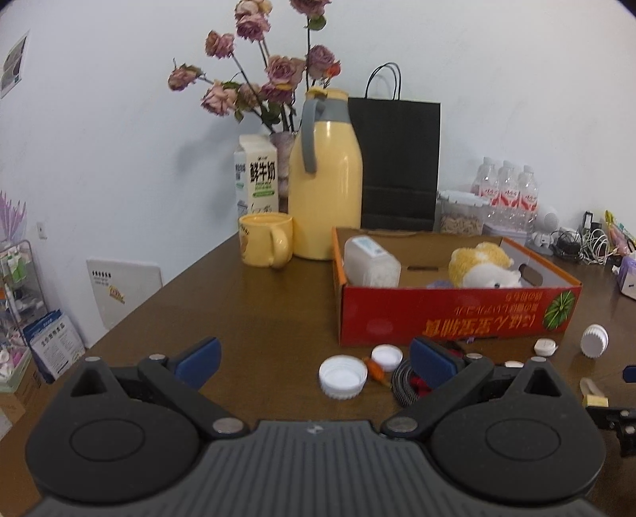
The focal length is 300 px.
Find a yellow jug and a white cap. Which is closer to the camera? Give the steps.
Yellow jug: pixel (325, 160), depth ≈ 47.8 cm
White cap: pixel (341, 374), depth ≈ 23.9 cm
Depths: 23.9 < 47.8
Closer to the camera: white cap
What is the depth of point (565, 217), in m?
0.649
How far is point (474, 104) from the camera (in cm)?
60.4
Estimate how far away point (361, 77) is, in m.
0.630
